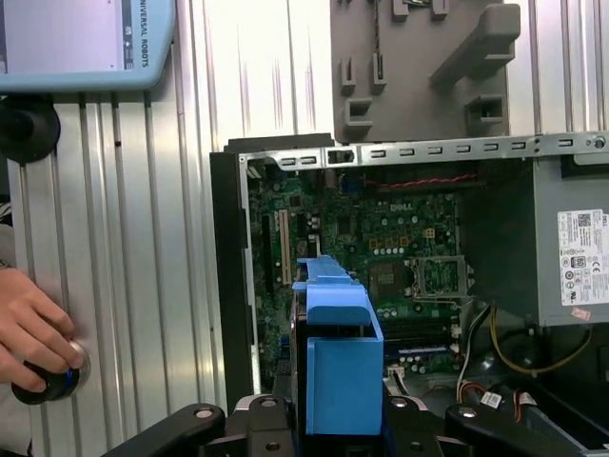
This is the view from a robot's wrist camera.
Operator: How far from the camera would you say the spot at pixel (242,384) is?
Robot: Maybe 29 cm.
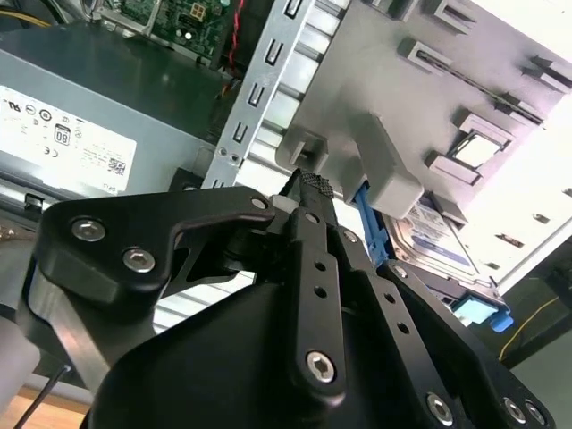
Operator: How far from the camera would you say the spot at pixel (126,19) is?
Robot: Maybe 28 cm.
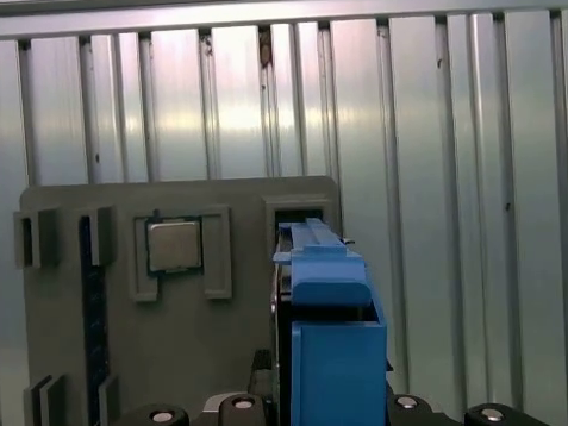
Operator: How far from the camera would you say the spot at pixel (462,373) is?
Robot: Maybe 33 cm.
